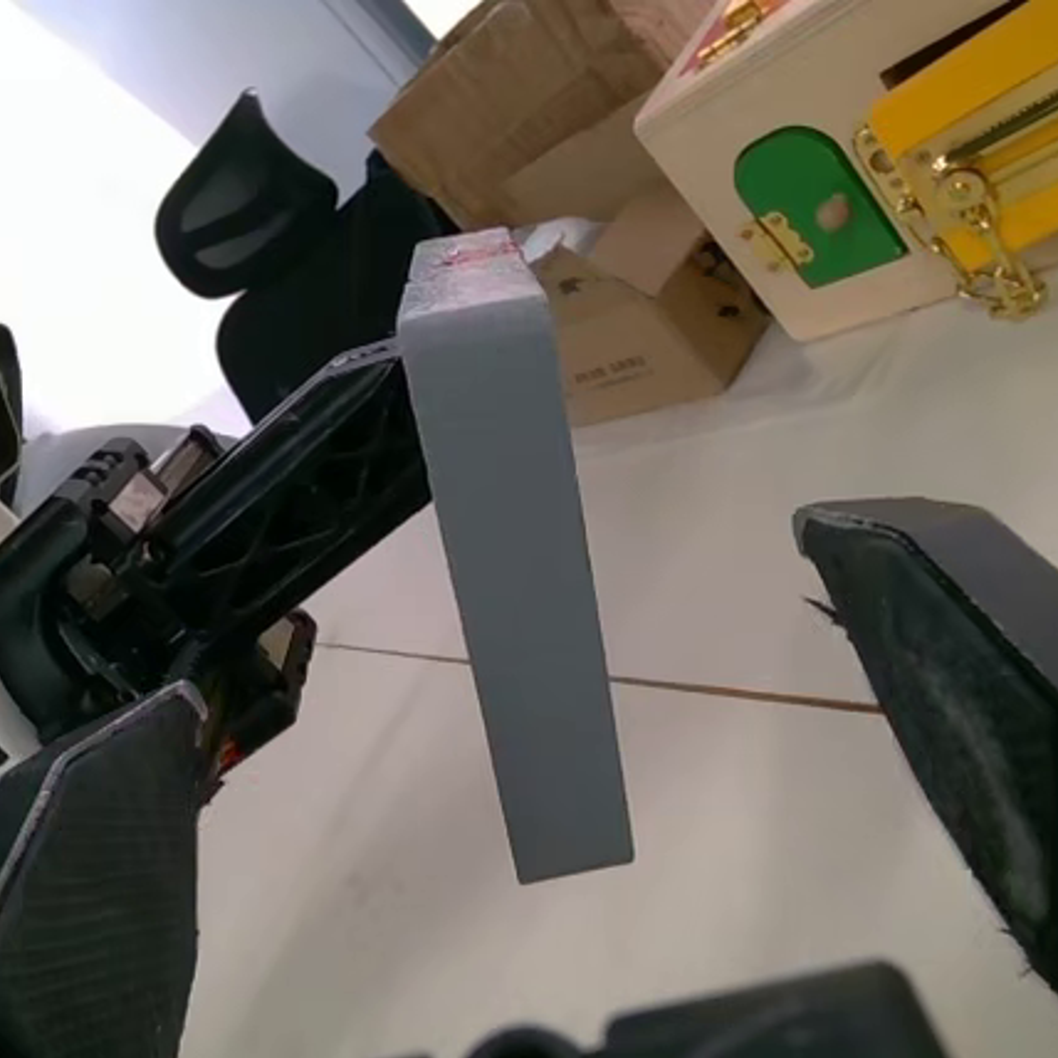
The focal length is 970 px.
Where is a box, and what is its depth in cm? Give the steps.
Position in the image: (661, 322)
Opposite edges: (625, 209), (677, 402)
Apparent size = sqrt((677 - 625)^2 + (402 - 209)^2) = 200 px
Physical size ≈ 10.2 cm
Depth = focal length * physical size / apparent size = 970 * 10.2 / 200 = 49.5 cm
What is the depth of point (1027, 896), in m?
0.070
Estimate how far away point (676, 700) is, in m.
0.325
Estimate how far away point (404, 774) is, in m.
0.390
